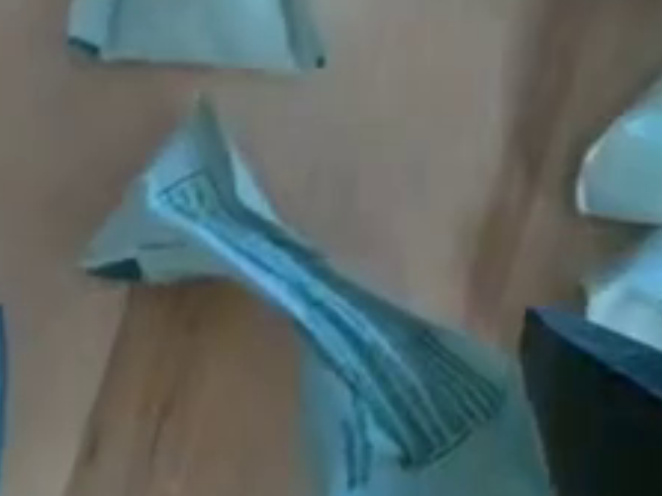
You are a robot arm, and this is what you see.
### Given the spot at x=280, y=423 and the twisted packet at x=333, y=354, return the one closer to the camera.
the twisted packet at x=333, y=354

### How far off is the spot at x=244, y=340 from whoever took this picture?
approx. 12.1 cm

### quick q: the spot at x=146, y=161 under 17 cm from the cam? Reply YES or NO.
YES

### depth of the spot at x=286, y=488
approx. 12.4 cm

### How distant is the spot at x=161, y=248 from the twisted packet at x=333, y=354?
approx. 2.5 cm

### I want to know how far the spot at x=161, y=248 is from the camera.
approx. 11.2 cm

